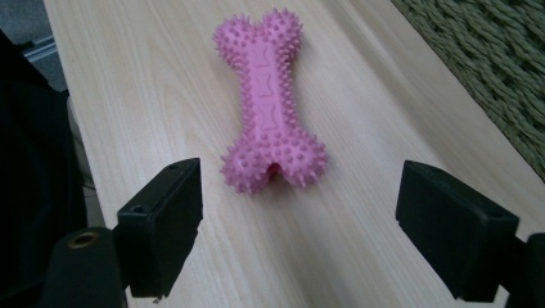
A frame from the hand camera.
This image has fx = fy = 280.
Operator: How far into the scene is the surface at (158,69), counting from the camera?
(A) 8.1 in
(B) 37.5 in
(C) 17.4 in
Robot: A
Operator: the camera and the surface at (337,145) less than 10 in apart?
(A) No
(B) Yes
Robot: B
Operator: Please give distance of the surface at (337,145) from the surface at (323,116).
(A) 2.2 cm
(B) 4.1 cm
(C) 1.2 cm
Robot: A
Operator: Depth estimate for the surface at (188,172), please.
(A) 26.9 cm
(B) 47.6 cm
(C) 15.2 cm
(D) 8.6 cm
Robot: D
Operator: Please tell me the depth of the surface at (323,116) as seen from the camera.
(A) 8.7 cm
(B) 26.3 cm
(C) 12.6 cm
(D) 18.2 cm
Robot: D
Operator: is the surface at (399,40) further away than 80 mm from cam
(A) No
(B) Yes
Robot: B
